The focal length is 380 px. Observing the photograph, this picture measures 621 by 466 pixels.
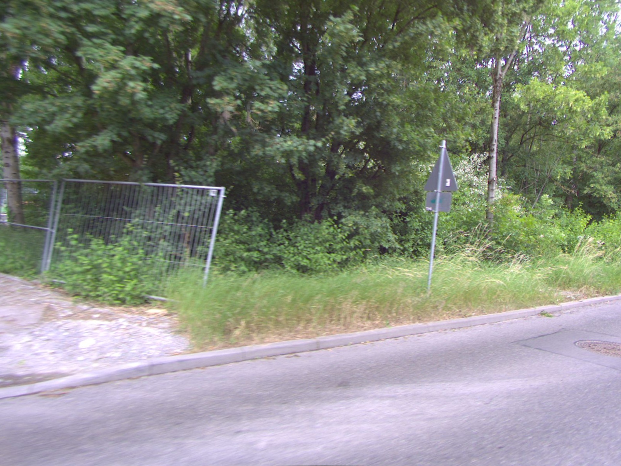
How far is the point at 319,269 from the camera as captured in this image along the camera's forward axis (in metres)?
7.78

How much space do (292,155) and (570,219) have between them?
1251 centimetres

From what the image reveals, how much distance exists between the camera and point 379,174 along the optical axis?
8.87 meters

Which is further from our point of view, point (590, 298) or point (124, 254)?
point (590, 298)

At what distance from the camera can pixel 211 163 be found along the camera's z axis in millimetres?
6800

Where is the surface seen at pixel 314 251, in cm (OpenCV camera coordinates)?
(9, 36, 771)

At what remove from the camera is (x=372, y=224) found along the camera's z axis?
826 cm

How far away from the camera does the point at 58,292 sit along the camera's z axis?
622 cm

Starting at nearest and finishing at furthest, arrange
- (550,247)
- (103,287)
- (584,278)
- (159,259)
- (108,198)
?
(103,287) < (159,259) < (584,278) < (108,198) < (550,247)

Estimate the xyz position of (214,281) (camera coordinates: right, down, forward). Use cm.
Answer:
(-147, 72, 595)

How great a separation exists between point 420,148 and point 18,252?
8.47 meters

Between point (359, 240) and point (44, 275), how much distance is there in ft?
21.4

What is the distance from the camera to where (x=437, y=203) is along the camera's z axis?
21.9 feet

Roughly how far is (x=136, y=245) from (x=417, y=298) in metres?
5.11

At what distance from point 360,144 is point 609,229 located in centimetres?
1198

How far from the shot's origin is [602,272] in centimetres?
960

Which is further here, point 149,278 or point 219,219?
point 219,219

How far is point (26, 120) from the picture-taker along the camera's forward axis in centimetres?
594

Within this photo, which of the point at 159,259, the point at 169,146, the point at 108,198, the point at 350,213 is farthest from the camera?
the point at 108,198

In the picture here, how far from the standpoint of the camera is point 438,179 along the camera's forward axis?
21.7 feet

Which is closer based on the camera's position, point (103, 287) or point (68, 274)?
point (103, 287)

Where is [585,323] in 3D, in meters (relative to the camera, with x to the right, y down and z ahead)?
(4.77, 1.50, 6.45)

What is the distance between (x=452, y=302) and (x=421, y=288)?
579mm
